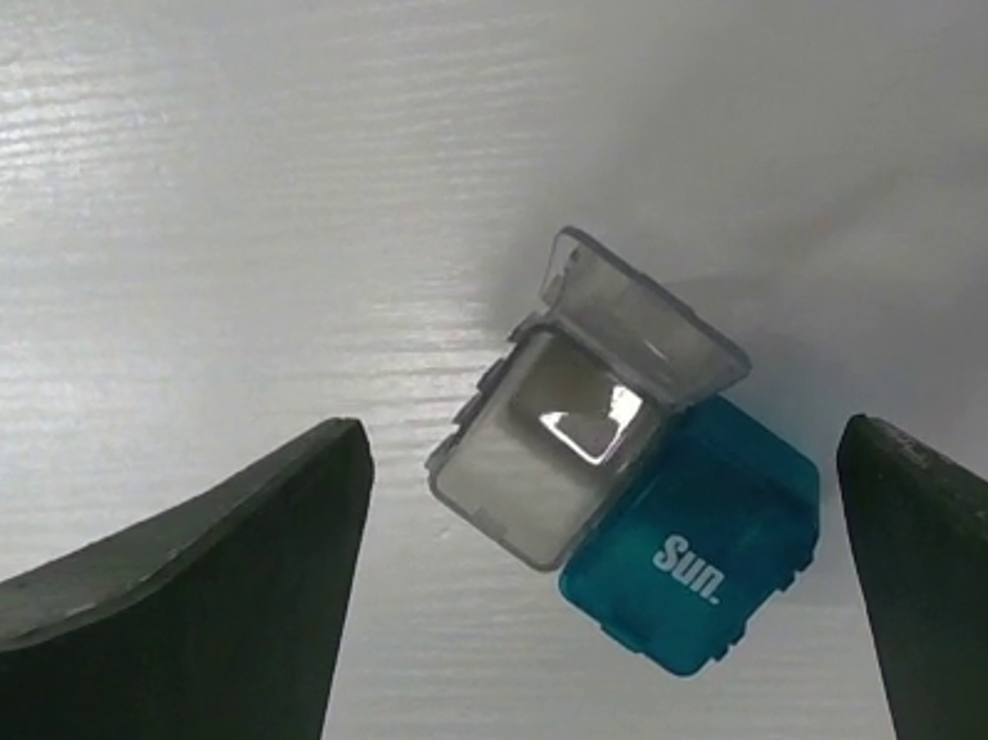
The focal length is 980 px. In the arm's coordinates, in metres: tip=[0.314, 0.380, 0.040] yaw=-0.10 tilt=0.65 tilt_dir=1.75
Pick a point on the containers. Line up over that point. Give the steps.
Containers: pixel (636, 512)
Spot straight below the gripper: (606, 430)
Offset right in the image: about 0.005 m
Offset up in the image: about -0.013 m
Image right, in the arm's axes = (cos(yaw), sin(yaw)) = (cos(-0.10), sin(-0.10)) = (0.995, -0.100)
Image up, in the arm's axes = (-sin(yaw), cos(yaw)) = (0.100, 0.995)
Move = offset right * image right + offset up * image up = 0.005 * (0.995, -0.100) + (-0.013) * (0.100, 0.995) = (0.004, -0.013) m
New position = tip + move = (0.314, 0.380) + (0.004, -0.013) = (0.318, 0.367) m
Distance to move = sqrt(0.004^2 + (-0.013)^2) = 0.014 m
Lined up to begin with (within 0.02 m)? 0.014 < 0.02, so yes
